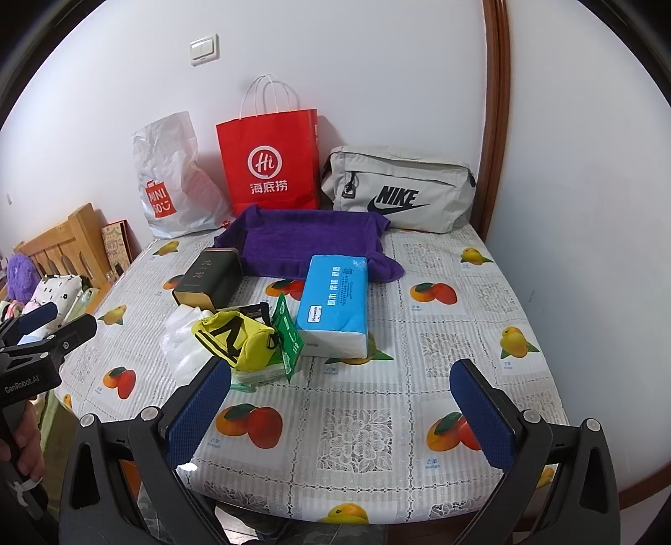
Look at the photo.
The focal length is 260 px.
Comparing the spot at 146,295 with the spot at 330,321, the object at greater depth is the spot at 146,295.
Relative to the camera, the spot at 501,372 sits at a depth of 29 cm.
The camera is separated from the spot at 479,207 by 70 cm.
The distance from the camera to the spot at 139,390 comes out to 27 cm.
